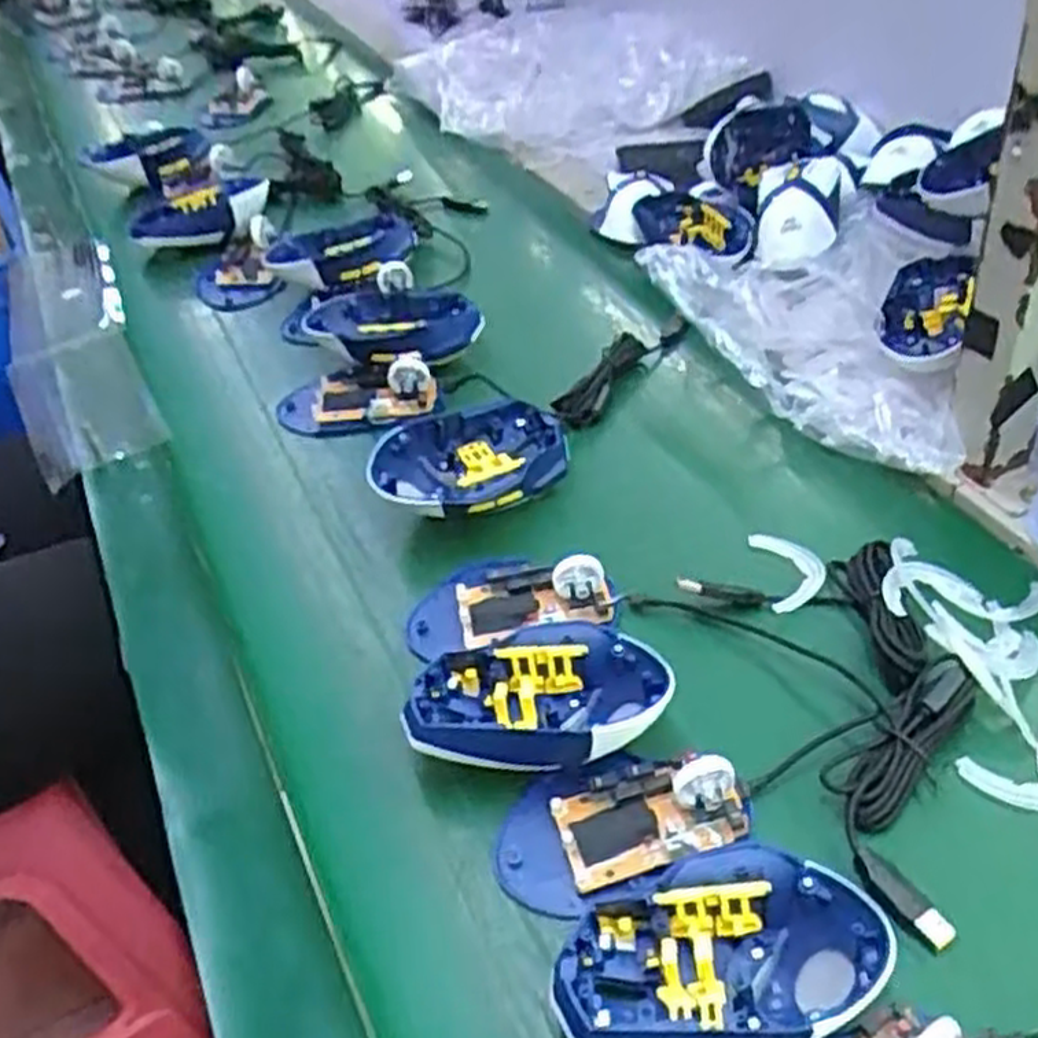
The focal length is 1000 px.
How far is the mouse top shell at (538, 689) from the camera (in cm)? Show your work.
Edges: (410, 747), (668, 663)
Real span ~ 12.8 cm
Span in the image = sqrt((668 - 410)**2 + (747 - 663)**2) = 271 px
Distance = focal length * real span / span in the image = 1000 * 12.8 / 271 = 47.2 cm
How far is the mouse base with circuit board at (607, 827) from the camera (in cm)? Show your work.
Edges: (496, 875), (731, 764)
Real span ~ 11.2 cm
Span in the image = sqrt((731 - 496)**2 + (875 - 764)**2) = 260 px
Distance = focal length * real span / span in the image = 1000 * 11.2 / 260 = 43.1 cm
